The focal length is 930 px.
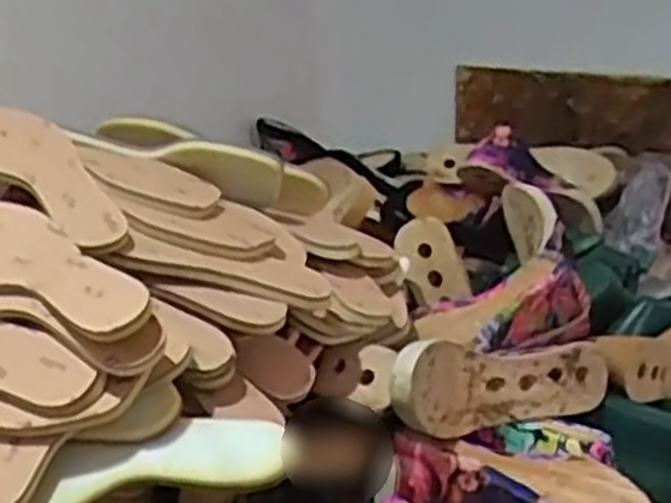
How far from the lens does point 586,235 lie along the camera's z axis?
119.7 centimetres

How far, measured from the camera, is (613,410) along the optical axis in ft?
2.839

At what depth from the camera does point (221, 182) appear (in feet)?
2.918

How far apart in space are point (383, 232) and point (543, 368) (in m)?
0.273

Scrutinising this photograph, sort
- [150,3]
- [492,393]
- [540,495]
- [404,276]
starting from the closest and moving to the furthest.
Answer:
[540,495] < [492,393] < [404,276] < [150,3]

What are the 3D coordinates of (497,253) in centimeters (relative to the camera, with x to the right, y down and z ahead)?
(21.7, 0.3, 124.8)

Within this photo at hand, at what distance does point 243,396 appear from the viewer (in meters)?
0.747

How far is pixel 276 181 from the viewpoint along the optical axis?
0.874 meters

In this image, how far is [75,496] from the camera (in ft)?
2.099

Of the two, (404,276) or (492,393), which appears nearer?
(492,393)

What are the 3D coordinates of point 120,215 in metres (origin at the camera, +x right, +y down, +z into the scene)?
(-0.176, -0.030, 0.763)

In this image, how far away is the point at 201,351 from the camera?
75.4cm

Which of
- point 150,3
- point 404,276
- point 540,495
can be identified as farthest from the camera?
point 150,3

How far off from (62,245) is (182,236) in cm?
10.2

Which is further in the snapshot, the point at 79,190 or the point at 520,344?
the point at 520,344

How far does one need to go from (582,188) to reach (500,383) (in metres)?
0.494

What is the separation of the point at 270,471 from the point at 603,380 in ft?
1.249

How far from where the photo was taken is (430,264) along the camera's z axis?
991 mm

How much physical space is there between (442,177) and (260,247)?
576 millimetres

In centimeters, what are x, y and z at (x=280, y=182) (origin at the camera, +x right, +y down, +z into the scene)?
(-5.2, -6.4, 87.6)

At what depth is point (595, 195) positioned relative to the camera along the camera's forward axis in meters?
1.269

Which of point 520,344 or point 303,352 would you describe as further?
point 520,344

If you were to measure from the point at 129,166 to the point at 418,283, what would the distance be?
328mm
